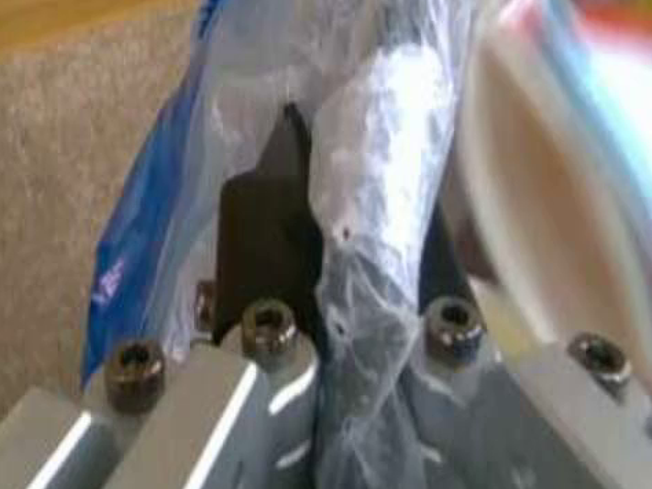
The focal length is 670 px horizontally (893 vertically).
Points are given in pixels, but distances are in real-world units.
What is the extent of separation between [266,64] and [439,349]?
6.3 centimetres

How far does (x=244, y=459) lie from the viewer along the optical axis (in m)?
0.086

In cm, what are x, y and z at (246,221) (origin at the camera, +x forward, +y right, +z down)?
(11.3, -1.4, -0.3)

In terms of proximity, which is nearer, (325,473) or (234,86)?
(325,473)

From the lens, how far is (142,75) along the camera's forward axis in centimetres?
50.7

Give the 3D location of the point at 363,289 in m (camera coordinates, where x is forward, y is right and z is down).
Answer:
(0.100, 0.005, 0.005)

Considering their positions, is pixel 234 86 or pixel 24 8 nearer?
pixel 234 86

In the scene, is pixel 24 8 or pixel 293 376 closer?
pixel 293 376

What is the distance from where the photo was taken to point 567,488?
8.1cm

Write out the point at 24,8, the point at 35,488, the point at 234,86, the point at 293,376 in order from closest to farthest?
the point at 35,488
the point at 293,376
the point at 234,86
the point at 24,8

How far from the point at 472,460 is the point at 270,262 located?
0.122ft

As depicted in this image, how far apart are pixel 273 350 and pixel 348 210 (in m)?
0.020

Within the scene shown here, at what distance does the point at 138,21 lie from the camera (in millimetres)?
517

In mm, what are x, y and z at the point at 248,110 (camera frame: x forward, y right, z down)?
(139, -17, -21)

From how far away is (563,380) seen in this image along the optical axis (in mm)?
88

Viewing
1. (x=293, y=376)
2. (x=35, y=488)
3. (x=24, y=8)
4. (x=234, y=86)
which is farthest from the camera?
(x=24, y=8)

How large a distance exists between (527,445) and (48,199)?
42.1cm

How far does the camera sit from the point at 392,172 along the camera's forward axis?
104mm

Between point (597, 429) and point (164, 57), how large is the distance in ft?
1.591

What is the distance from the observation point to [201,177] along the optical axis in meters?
0.148

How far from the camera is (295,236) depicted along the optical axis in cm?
11.1

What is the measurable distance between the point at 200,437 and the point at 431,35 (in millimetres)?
64

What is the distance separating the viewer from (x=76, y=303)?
1.427ft
